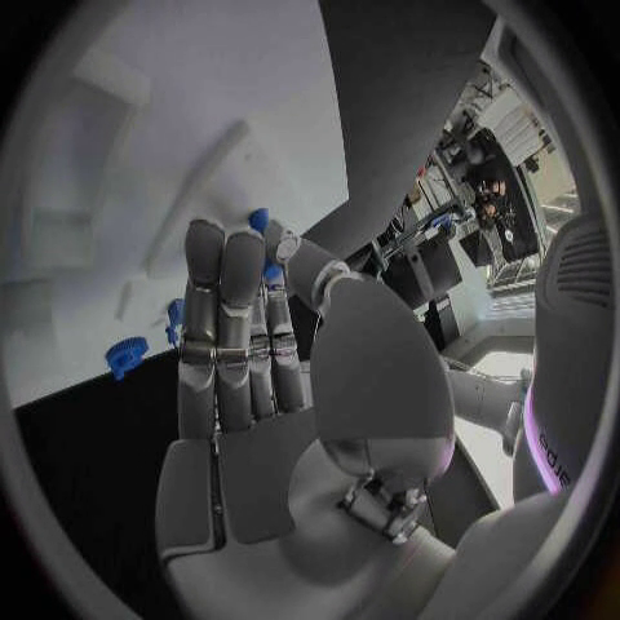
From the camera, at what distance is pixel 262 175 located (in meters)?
0.097

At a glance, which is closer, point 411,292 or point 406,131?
point 406,131

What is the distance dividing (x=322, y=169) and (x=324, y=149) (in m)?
0.020

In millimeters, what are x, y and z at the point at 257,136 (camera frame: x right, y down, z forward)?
(-25, -73, 72)

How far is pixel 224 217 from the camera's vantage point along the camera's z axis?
0.107m

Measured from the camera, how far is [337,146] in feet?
0.353

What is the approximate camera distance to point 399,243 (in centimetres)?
99.9

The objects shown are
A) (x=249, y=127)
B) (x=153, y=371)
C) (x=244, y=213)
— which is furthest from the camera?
(x=153, y=371)

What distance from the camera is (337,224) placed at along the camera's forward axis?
27.0cm

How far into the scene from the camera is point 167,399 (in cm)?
60.5

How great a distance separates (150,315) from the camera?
0.147 meters

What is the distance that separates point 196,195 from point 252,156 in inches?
1.41

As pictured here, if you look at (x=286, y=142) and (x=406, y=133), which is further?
(x=406, y=133)

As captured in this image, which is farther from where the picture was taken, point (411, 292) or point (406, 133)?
point (411, 292)

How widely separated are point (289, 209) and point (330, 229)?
138 mm

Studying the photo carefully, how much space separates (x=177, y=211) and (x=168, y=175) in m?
0.022

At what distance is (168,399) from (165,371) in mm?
113

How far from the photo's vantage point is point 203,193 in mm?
80

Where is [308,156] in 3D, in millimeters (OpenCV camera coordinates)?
(2, -86, 104)

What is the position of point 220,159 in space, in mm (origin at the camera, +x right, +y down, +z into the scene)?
(-43, -62, 70)

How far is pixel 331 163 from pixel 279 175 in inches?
1.86

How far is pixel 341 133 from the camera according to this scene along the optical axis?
98mm

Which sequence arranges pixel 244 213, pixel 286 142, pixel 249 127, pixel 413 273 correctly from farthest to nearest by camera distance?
pixel 413 273 → pixel 244 213 → pixel 286 142 → pixel 249 127
